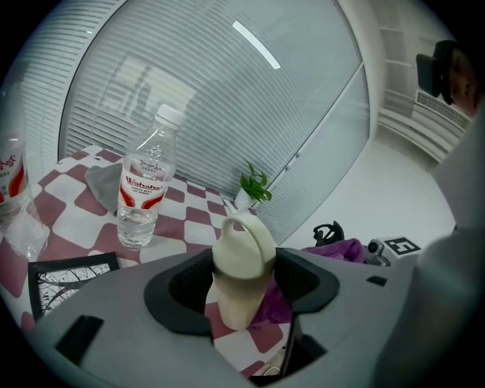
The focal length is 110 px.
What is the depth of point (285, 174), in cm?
73.9
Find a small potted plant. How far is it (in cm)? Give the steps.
Pixel: (251, 190)
Edge pixels: (240, 184), (267, 191)
Span in the image = sqrt((267 - 240)^2 + (191 - 184)^2) = 28 px
Physical span: about 14.3 cm
Depth = focal length * physical span / span in the image = 110 * 14.3 / 28 = 56.2 cm
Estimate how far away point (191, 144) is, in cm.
41.7
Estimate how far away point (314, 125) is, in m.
0.597
